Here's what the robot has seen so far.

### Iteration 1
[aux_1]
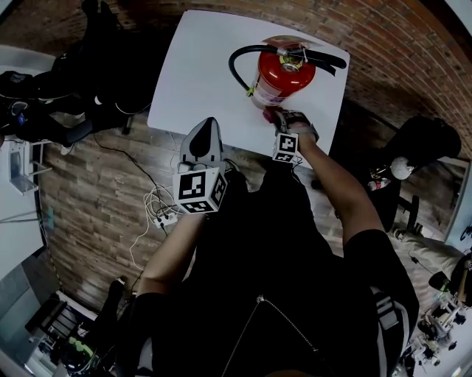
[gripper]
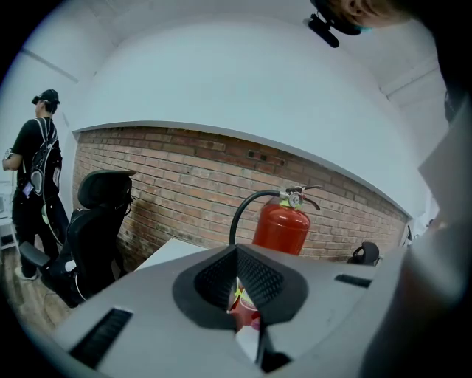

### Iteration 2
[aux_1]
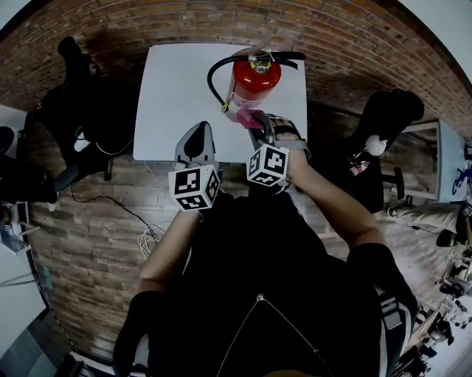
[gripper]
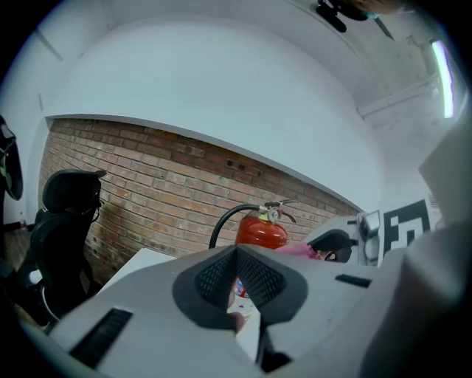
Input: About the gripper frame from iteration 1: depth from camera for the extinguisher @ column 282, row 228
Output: 21.7 cm
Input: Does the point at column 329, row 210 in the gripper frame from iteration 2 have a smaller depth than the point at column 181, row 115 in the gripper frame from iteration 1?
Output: nope
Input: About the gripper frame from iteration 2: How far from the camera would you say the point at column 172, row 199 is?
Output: 56.9 cm
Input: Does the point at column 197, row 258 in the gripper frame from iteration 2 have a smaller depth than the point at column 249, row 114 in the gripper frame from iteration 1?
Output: yep
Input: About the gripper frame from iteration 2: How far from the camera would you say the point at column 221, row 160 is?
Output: 62.9 cm
